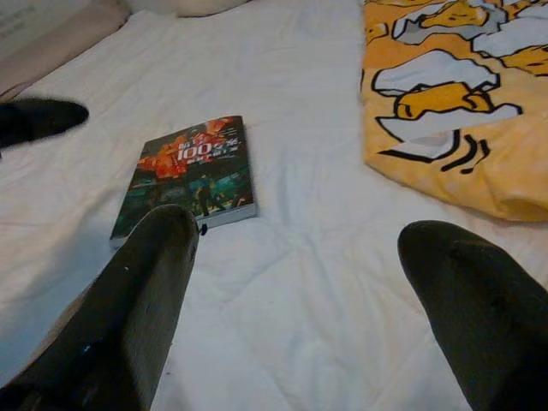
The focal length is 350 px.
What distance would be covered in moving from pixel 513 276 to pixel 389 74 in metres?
0.46

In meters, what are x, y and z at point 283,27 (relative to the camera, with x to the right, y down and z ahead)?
(0.023, -0.376, 0.746)

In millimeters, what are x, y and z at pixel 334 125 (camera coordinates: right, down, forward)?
(73, -91, 412)

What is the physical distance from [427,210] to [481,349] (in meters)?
0.23

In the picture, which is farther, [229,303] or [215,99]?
[215,99]

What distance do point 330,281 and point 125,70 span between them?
70.3 centimetres

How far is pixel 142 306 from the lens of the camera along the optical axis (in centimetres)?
6.4

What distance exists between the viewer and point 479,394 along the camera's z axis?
0.238 feet

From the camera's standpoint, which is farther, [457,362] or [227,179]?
[227,179]

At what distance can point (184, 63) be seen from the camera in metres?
0.70

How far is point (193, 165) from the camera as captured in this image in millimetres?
396

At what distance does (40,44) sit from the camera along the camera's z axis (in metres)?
0.88

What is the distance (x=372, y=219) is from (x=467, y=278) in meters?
0.22

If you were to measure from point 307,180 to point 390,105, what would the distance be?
0.15 meters

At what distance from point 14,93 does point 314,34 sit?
2.260 feet

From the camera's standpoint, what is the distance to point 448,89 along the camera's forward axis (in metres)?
0.41

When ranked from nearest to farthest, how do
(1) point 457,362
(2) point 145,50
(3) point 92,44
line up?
(1) point 457,362
(2) point 145,50
(3) point 92,44

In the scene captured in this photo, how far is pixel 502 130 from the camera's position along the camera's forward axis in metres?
0.28

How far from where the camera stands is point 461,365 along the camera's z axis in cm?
7.8

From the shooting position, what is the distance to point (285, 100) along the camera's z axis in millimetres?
487

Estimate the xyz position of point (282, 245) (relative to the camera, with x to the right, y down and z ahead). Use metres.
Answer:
(0.008, 0.036, 0.293)

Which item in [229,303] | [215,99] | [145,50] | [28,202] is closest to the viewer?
[229,303]

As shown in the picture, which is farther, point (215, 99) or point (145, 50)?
point (145, 50)
